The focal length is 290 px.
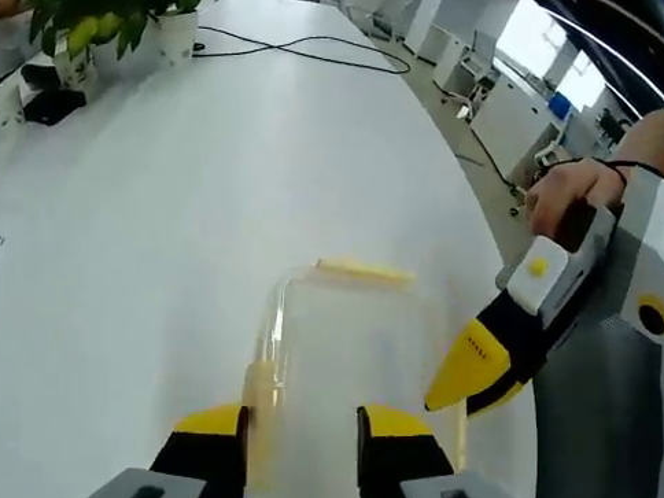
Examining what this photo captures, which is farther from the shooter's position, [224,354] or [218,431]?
[224,354]

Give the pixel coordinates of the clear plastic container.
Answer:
[357, 360]

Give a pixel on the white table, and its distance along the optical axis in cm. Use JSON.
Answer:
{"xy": [144, 236], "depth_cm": 21.1}

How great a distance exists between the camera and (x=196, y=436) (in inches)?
2.80

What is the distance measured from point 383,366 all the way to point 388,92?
508 millimetres

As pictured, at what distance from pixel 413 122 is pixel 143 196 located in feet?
1.410

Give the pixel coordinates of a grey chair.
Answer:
[611,387]

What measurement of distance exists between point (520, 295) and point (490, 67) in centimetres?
311.6

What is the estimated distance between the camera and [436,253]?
29.8cm

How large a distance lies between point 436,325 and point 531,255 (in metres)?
0.156

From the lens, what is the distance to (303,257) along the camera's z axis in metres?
0.246

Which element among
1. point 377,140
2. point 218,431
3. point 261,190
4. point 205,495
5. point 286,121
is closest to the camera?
point 205,495

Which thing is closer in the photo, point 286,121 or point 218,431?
point 218,431

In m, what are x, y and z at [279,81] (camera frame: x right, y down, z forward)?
(-0.080, -0.279, 0.418)

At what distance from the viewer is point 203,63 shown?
412 mm

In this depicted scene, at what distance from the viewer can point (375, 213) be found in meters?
0.301

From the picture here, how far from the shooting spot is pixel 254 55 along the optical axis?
47.1cm

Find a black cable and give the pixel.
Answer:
[309, 51]

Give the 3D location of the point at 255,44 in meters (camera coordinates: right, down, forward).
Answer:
(-0.154, -0.463, 0.515)

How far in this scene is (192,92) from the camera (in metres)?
0.347

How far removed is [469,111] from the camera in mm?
2679
